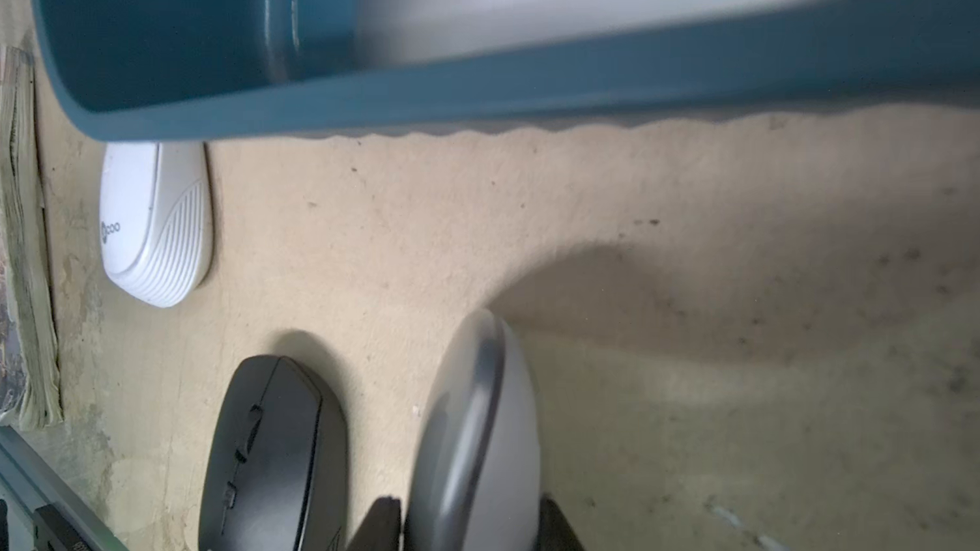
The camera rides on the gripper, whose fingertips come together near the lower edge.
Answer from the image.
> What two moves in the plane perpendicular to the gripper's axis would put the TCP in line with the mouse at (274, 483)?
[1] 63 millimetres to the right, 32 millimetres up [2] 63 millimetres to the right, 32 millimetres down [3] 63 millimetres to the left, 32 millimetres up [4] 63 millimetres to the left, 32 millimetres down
[4] 63 millimetres to the left, 32 millimetres down
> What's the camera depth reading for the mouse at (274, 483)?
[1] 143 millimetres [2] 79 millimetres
[1] 143 millimetres
